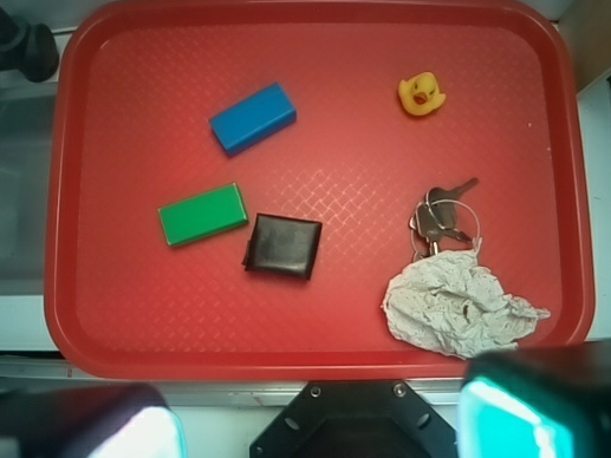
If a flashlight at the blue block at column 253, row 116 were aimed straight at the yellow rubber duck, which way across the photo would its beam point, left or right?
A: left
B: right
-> B
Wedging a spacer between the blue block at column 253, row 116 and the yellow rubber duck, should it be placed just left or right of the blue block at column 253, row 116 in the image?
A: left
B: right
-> B
